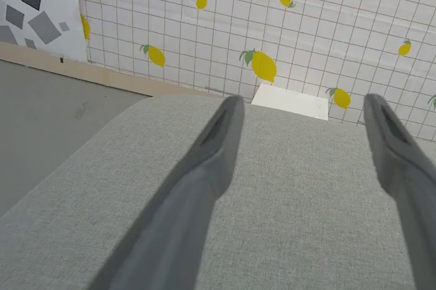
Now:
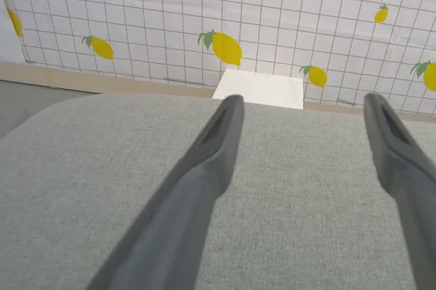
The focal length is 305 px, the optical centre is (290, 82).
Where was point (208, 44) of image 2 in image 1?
[248, 61]
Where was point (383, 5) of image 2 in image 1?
[406, 40]
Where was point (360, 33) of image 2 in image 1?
[384, 62]
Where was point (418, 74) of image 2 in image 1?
[435, 105]
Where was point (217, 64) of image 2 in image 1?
[254, 79]
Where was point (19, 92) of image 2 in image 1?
[78, 87]
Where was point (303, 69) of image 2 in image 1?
[329, 90]
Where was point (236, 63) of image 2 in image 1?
[271, 79]
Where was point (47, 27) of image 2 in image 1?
[112, 33]
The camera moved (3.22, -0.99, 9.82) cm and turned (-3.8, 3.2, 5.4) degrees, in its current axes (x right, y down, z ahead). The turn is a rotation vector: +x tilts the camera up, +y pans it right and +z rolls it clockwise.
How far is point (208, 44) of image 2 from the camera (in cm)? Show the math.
Match in image 1: (248, 61)
Lens distortion: small
With the camera's turn undone = (248, 61) rotated by (3.8, -3.2, -5.4) degrees = (227, 45)
Shift in x = 227 − 208 = 19 px
Pixels from centre = 227 − 290 = -63 px
Depth = (focal length × move right − pixels from centre × move ahead) ÷ shift = (305 × 3.22 − (-63) × 9.82) ÷ 19 = (982.1 − (-618.66)) ÷ 19 = 1600.76 ÷ 19 = 84.3 cm
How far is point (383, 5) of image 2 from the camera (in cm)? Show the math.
Match in image 1: (406, 40)
Lens distortion: small
With the camera's turn undone = (406, 40) rotated by (3.8, -3.2, -5.4) degrees = (383, 10)
Shift in y = 10 − 5 = 5 px, too small to triangulate
Estimated depth ≈ 77.1 cm
